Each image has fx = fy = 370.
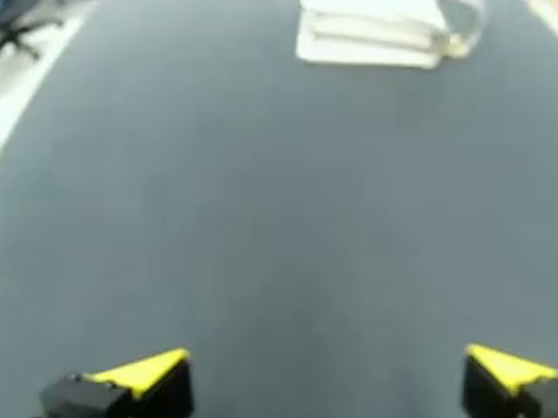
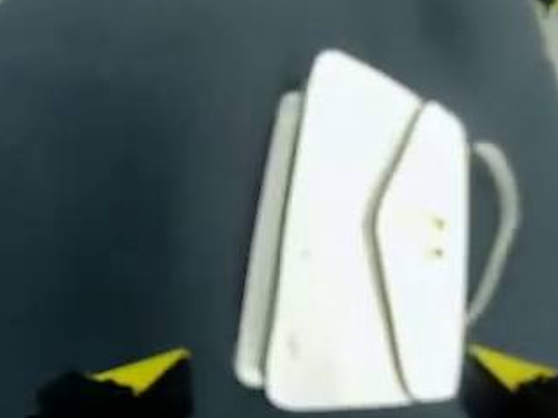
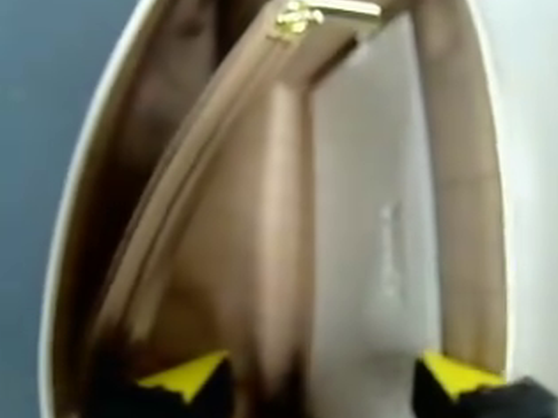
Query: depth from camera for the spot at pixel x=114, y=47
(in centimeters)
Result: About 17.9 centimetres.
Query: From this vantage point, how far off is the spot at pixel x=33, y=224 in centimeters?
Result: About 16.3 centimetres.
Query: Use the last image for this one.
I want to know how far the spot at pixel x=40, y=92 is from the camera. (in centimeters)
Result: About 16.8 centimetres.
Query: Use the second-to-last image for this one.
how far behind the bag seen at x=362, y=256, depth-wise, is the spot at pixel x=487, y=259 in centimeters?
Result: About 10.3 centimetres.
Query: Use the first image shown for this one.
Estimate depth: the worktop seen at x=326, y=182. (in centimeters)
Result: About 25.4 centimetres.
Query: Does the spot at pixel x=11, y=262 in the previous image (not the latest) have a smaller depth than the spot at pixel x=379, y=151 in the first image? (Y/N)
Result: Y.
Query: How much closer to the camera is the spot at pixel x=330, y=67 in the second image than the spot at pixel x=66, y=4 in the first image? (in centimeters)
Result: 209.0 centimetres.
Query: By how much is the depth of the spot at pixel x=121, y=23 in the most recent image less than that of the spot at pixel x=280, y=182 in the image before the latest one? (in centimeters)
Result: 6.4 centimetres.
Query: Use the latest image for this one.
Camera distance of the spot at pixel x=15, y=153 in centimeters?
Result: About 16.3 centimetres.
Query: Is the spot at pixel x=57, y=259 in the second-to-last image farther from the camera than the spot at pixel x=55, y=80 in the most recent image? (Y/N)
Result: Y.
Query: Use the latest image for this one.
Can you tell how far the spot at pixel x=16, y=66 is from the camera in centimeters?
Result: About 16.5 centimetres.
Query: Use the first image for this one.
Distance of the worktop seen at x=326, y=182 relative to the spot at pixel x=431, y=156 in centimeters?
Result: About 8.4 centimetres.
